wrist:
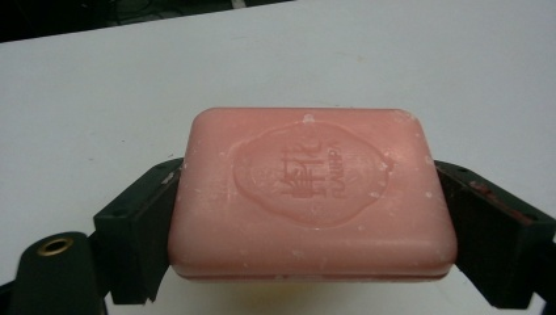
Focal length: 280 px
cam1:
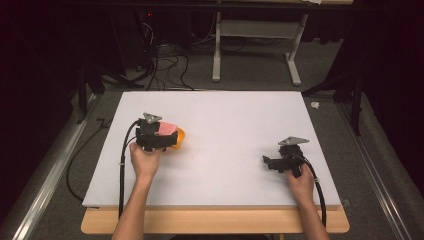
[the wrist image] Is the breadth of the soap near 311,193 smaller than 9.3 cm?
Yes.
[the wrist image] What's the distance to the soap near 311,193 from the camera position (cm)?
7.6 cm.
